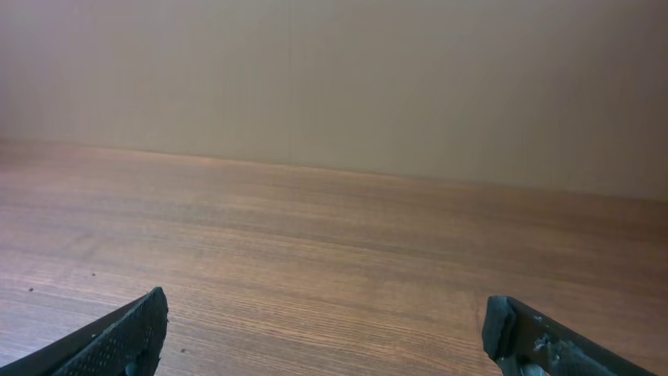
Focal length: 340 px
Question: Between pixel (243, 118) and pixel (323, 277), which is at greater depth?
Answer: pixel (243, 118)

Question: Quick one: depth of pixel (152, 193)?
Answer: approx. 53.6 cm

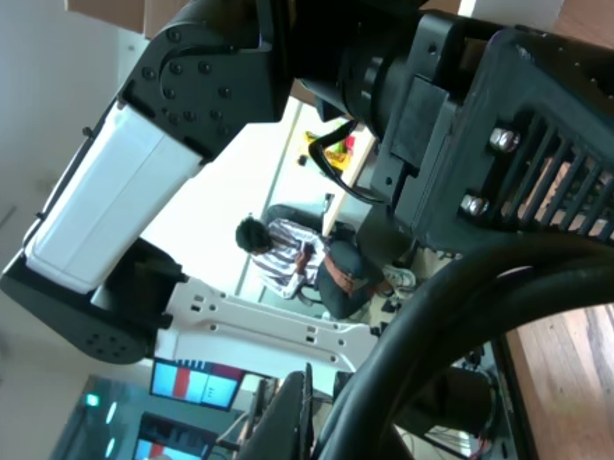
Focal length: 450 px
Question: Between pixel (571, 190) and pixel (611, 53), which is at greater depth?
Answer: pixel (611, 53)

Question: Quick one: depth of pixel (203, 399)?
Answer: approx. 189.7 cm

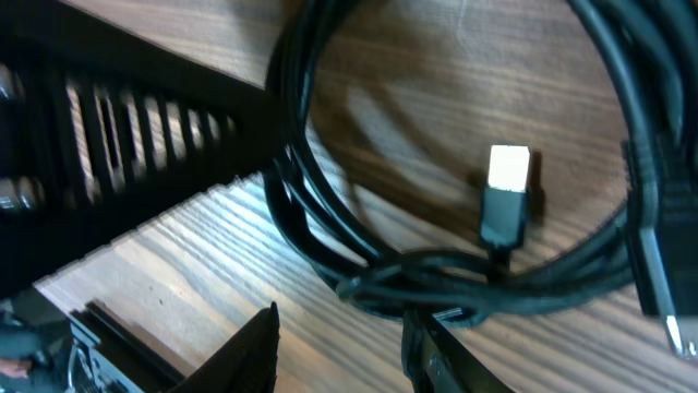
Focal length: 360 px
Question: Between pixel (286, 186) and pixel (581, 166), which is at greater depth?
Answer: pixel (286, 186)

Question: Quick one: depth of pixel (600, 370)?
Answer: approx. 12.2 cm

